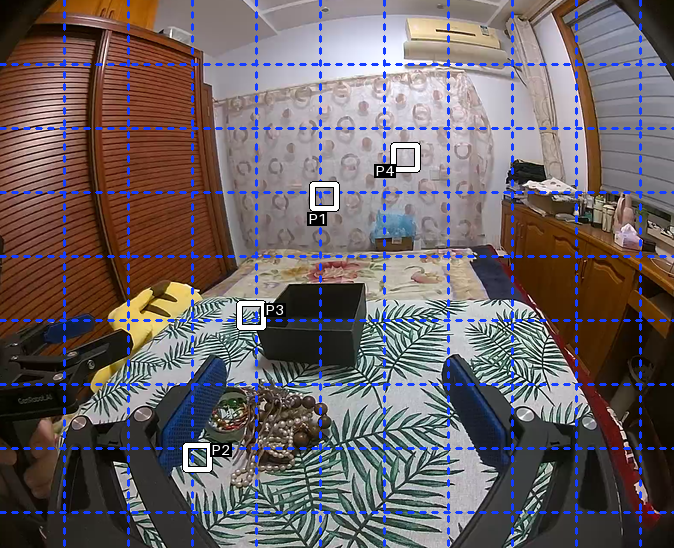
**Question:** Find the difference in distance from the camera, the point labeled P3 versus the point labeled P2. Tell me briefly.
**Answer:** Depth-wise, the point labeled P3 exceeds the point labeled P2 by 0.27 meters.

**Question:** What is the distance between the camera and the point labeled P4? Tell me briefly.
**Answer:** The point labeled P4 is at a depth of 1.96 meters.

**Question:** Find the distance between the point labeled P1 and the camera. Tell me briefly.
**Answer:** Measured from the camera, the point labeled P1 is 2.19 meters away.

